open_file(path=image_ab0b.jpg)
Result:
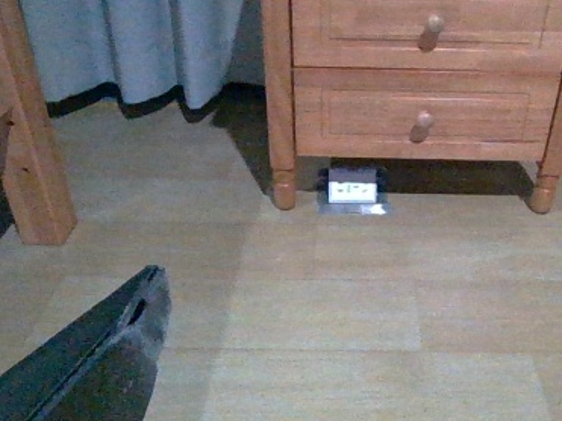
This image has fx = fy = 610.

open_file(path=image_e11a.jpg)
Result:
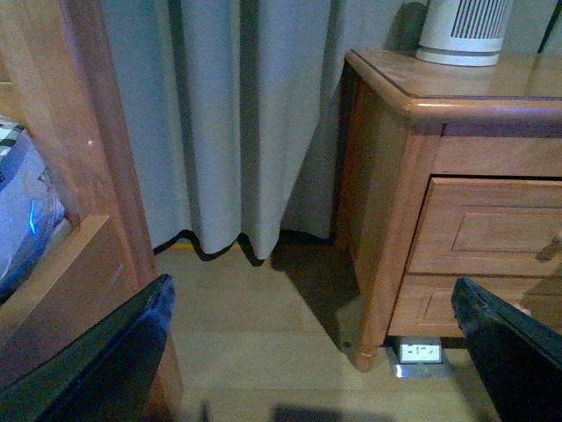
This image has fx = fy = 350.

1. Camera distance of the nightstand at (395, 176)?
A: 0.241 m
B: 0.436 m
B: 0.436 m
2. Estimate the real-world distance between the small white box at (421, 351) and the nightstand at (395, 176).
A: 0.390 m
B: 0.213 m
A: 0.390 m
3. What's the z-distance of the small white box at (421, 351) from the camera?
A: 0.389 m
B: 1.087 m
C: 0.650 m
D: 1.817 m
C: 0.650 m
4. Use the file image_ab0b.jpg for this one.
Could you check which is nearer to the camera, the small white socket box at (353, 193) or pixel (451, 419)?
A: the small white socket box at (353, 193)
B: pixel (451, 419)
B: pixel (451, 419)
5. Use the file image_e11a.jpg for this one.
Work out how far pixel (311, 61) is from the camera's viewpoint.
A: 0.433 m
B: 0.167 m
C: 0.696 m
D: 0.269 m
C: 0.696 m
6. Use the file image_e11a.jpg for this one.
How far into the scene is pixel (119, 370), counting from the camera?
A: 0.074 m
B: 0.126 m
A: 0.074 m
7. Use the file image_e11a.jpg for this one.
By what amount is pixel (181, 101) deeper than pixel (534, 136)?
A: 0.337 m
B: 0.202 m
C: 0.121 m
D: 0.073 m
A: 0.337 m
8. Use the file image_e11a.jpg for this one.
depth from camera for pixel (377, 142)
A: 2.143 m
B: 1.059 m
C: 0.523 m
C: 0.523 m
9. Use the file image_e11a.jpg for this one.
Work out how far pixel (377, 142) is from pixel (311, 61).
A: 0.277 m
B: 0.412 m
A: 0.277 m
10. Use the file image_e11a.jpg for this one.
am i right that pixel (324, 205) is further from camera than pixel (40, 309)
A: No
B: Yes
B: Yes
